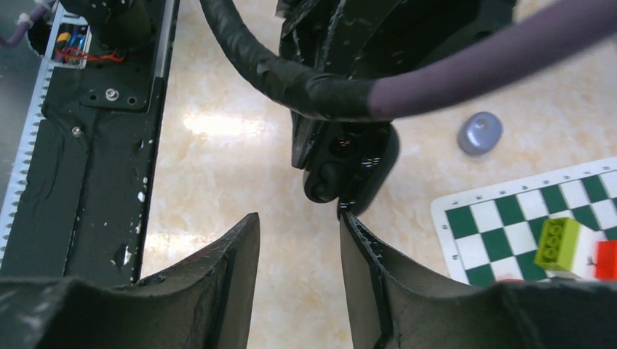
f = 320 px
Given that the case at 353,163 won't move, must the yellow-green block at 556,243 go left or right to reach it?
left
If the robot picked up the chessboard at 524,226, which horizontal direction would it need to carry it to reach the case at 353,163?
left
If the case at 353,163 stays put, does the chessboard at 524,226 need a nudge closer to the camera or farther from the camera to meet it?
closer
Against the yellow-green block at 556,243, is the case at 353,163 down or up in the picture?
up
